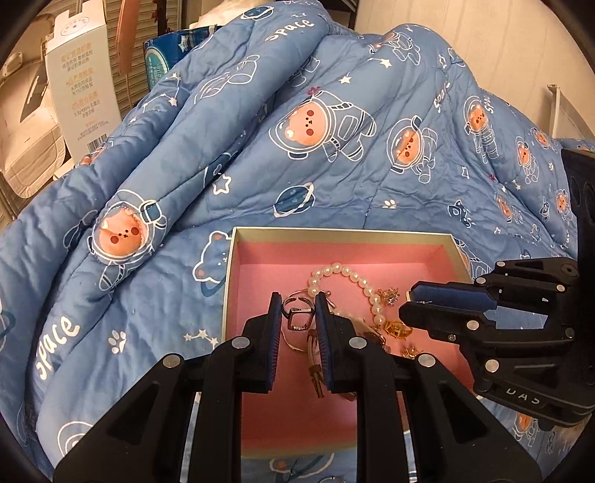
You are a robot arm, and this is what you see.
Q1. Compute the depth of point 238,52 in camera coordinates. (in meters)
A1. From the viewpoint of this photo, point 238,52 is 0.216 meters away.

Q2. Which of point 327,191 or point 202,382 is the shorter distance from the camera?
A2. In this photo, of point 327,191 and point 202,382, the one closer to the camera is point 202,382.

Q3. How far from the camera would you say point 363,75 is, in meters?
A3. The range from the camera to point 363,75 is 0.190 meters.

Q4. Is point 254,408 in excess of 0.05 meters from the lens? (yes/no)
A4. yes

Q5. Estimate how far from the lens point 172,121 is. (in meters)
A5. Relative to the camera, point 172,121 sits at a depth of 0.208 meters.

